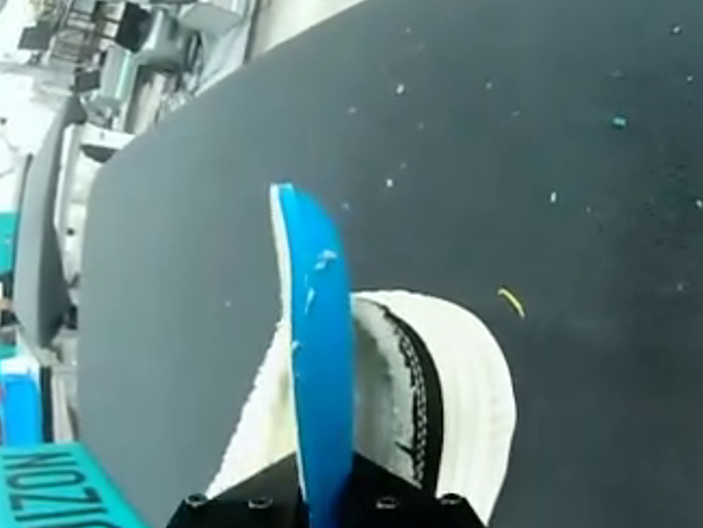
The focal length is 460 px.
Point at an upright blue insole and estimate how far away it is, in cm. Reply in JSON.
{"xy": [312, 349], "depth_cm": 9.2}
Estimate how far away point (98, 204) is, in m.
0.554
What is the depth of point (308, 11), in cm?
142.8
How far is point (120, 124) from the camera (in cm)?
277.5
